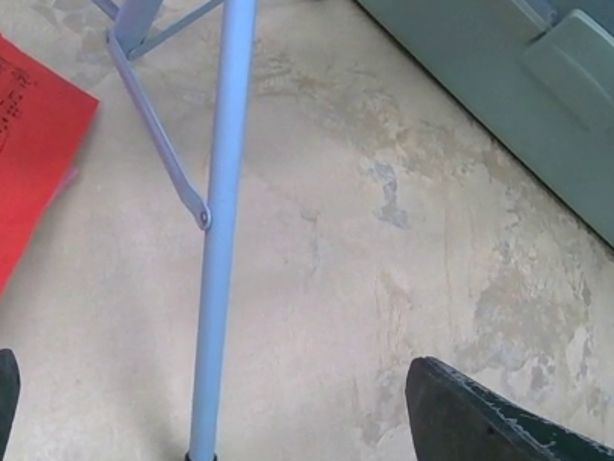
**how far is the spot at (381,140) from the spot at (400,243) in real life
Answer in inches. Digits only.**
3.5

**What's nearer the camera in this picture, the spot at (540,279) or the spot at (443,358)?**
spot at (443,358)

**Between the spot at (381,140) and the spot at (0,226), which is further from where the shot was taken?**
spot at (381,140)

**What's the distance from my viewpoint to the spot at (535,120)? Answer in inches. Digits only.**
22.6

